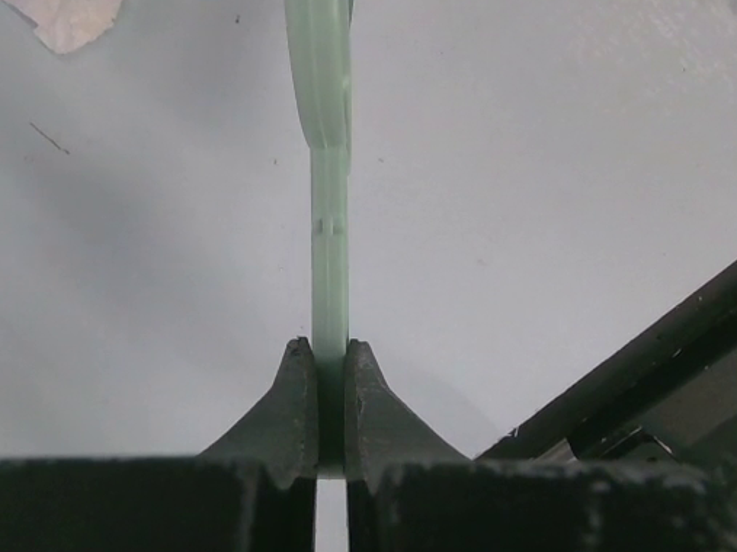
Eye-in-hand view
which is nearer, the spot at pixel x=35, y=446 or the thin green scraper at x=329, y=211 the thin green scraper at x=329, y=211
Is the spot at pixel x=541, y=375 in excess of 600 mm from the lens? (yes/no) no
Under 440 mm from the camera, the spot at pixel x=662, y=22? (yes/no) yes
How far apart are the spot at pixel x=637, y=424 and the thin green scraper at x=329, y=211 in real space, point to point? approx. 302 mm
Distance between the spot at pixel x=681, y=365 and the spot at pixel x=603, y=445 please approx. 67 mm
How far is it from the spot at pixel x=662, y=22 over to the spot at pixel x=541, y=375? approx. 194 mm
